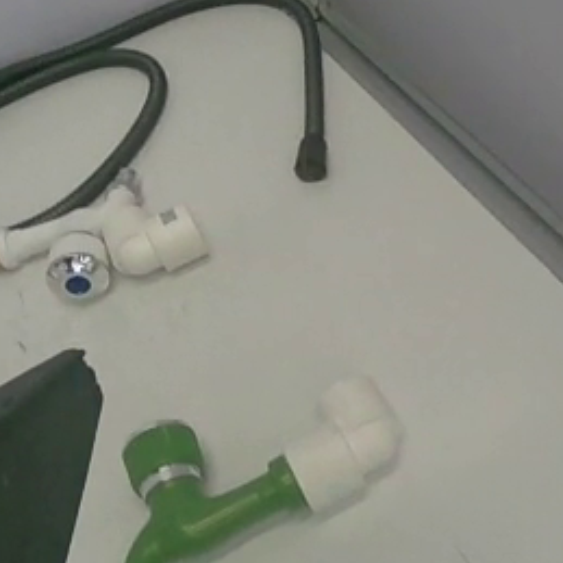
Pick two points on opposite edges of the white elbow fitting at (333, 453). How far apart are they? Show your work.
Actual size: about 6.1 cm
Edge pixels: (301, 486), (385, 402)
Apparent size = sqrt((385 - 301)^2 + (486 - 402)^2) = 119 px
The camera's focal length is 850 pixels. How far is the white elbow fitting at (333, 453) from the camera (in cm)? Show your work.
Depth = focal length * actual size / apparent size = 850 * 6.1 / 119 = 43.6 cm
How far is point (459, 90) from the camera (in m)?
0.59
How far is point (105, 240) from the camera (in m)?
0.53
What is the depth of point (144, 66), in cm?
68.3
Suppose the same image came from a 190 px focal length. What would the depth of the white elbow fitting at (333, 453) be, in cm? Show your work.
Depth = focal length * actual size / apparent size = 190 * 6.1 / 119 = 9.7 cm
